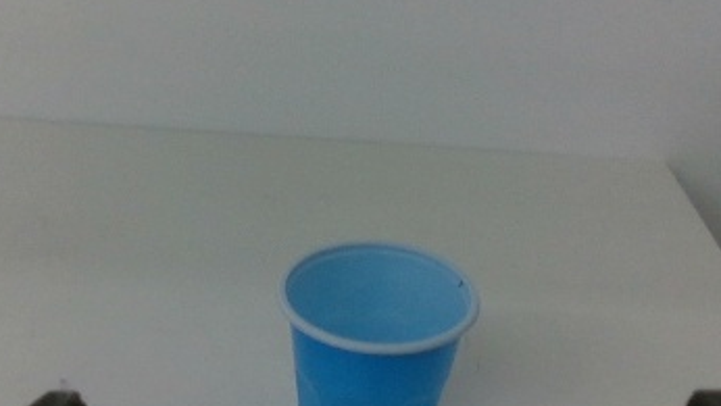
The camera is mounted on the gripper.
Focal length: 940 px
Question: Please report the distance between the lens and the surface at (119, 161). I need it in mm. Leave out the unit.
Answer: 602

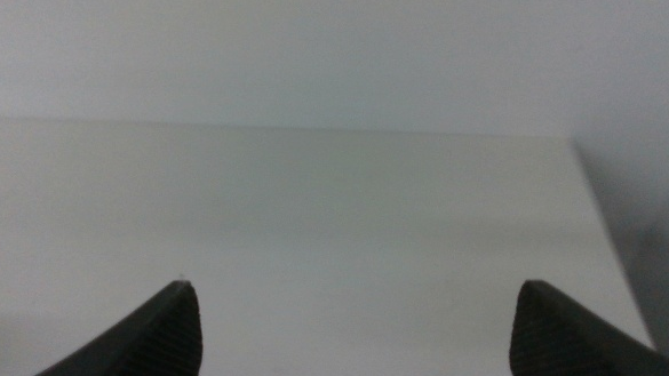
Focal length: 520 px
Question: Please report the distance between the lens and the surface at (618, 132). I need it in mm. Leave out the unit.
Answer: 613

